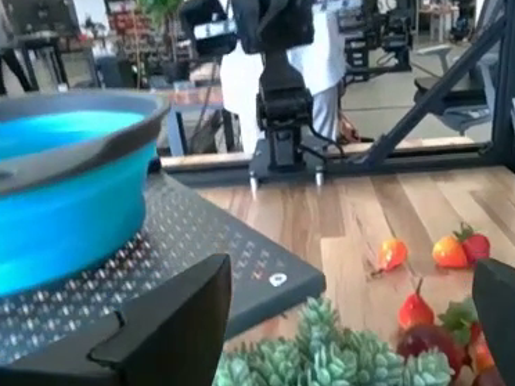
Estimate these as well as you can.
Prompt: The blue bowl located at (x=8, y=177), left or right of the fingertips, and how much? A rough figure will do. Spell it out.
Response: Five inches left

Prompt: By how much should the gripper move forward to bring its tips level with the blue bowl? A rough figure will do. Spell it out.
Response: Three inches

